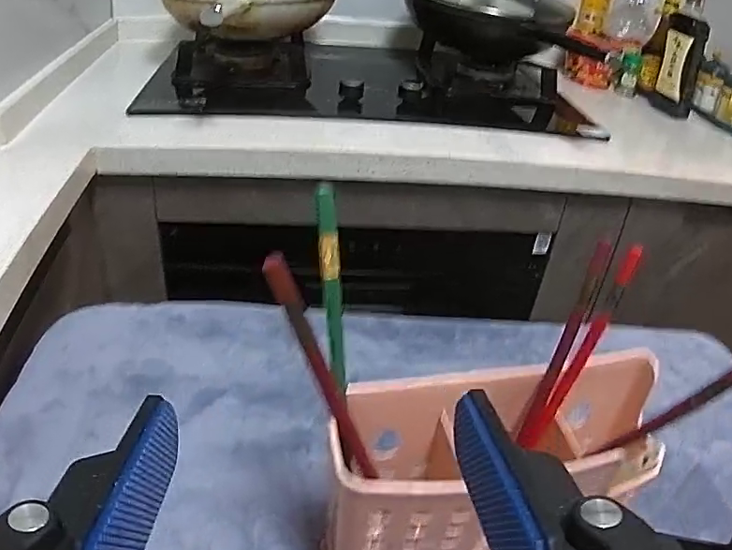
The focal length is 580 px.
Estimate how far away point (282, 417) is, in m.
0.437
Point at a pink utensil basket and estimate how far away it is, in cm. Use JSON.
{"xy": [402, 549], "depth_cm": 25.7}
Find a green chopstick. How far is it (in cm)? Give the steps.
Location: (329, 248)
Opposite edges: (325, 183), (336, 383)
Size in the image = √((336 - 325)² + (383 - 183)²) = 200 px
Actual size ≈ 9.2 cm
Distance = focal length × actual size / size in the image = 580 × 9.2 / 200 = 26.7 cm
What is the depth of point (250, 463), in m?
0.397
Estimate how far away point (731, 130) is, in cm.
99.3
